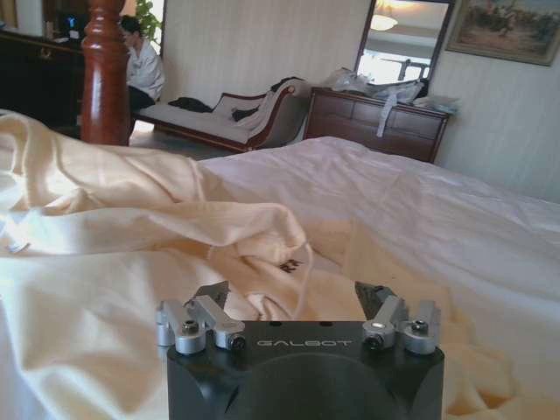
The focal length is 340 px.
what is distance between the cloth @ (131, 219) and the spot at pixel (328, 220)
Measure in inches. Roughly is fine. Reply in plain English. The real-world distance between the cloth @ (131, 219) and the spot at pixel (328, 220) is approximately 14 inches.
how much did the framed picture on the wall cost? Can't tell the picture's price from a photo.
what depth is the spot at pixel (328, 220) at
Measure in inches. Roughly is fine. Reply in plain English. In this image, the depth of the spot at pixel (328, 220) is roughly 22 inches.
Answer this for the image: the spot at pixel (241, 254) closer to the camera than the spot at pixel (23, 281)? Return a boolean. False
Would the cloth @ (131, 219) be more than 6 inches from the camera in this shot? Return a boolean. True
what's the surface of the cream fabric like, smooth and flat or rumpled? Rumpled, with soft folds
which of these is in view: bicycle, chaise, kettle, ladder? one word Chaise
